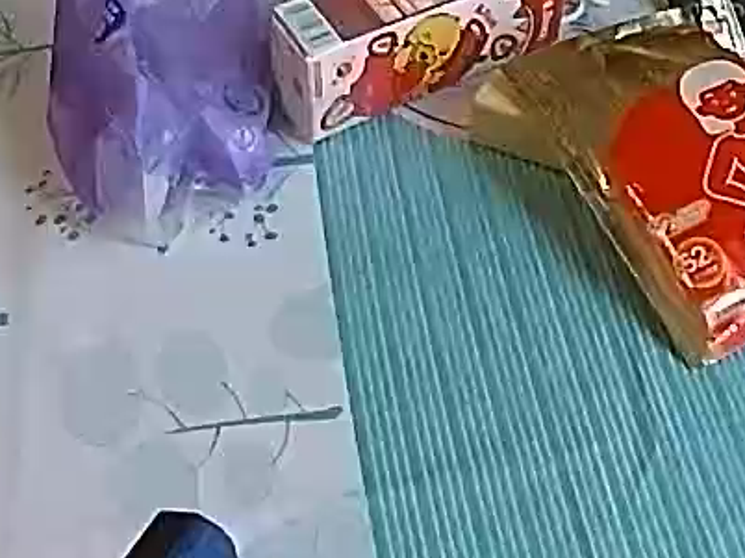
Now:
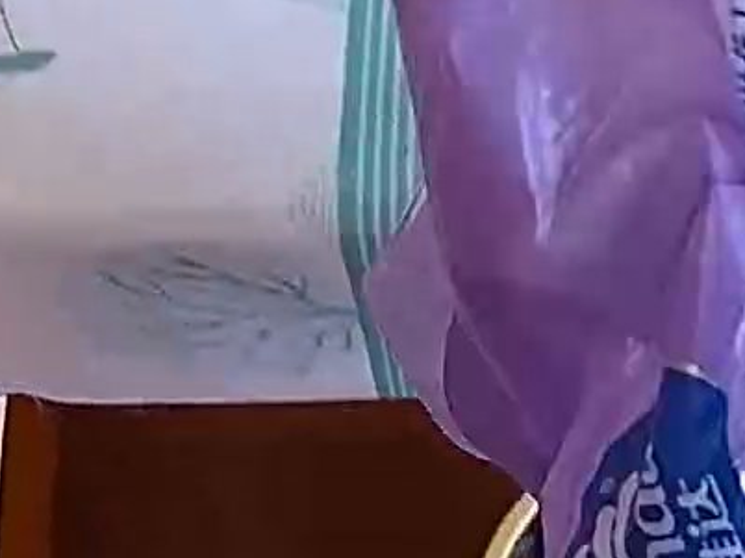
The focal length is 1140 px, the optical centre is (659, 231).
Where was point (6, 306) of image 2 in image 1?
out of view
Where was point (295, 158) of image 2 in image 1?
out of view
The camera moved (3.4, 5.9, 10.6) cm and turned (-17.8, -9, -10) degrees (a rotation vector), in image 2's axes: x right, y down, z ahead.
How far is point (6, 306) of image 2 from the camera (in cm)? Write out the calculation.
In image 1: out of view, so can't triangulate
Depth by eye ~ 26.3 cm
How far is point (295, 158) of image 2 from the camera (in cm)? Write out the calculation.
In image 1: out of view, so can't triangulate
Depth by eye ~ 24.1 cm
